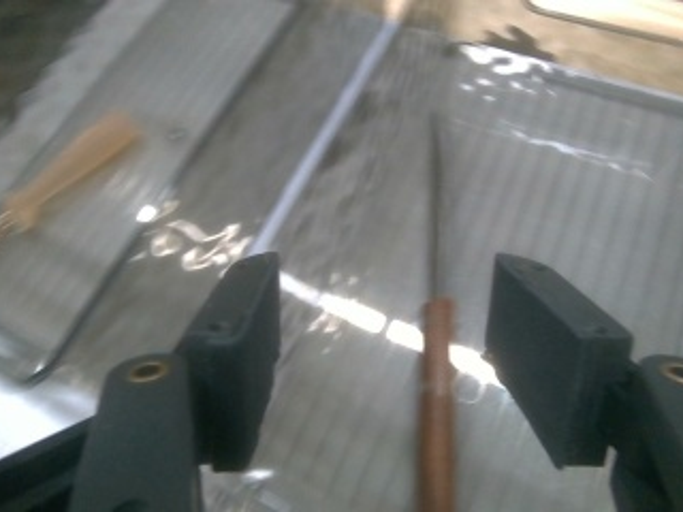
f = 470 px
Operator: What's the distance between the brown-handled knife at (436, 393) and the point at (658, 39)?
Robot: roughly 0.196 metres
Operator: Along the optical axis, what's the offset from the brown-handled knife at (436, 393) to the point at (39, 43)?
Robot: roughly 0.112 metres
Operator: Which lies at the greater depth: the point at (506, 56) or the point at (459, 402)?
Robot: the point at (506, 56)
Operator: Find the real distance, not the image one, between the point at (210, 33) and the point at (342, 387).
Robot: roughly 0.233 metres
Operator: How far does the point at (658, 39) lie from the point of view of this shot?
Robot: roughly 0.218 metres
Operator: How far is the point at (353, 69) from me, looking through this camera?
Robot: roughly 0.267 metres
